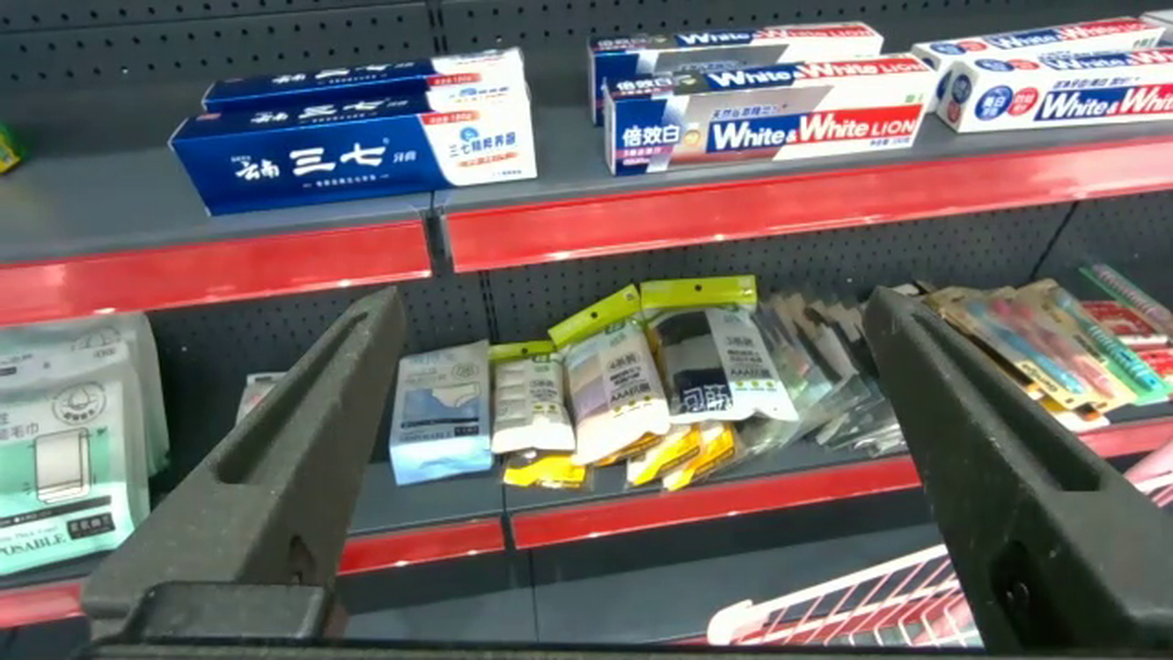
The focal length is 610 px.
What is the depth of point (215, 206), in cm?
40.4
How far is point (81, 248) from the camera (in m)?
0.384
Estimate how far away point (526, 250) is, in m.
0.411
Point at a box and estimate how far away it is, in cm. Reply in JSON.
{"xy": [809, 109], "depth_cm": 41.5}
